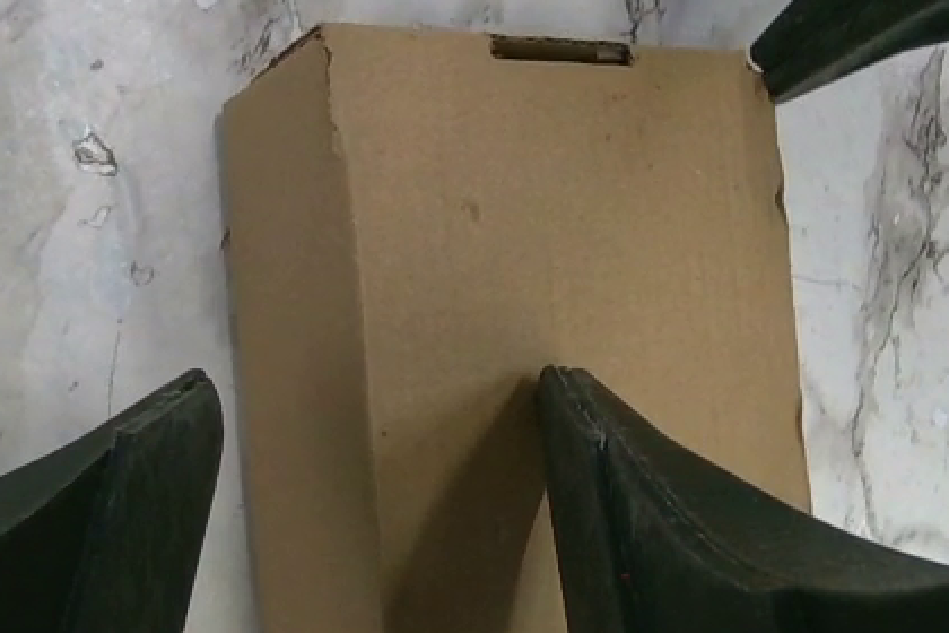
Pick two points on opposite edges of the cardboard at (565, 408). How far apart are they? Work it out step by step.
True span ≈ 10.9 cm
Opposite edges: (245, 433), (799, 391)
Apparent span = √((799 − 245)² + (433 − 391)²) = 556 px
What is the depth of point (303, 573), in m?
0.158
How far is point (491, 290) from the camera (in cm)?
14.6
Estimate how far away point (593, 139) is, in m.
0.157
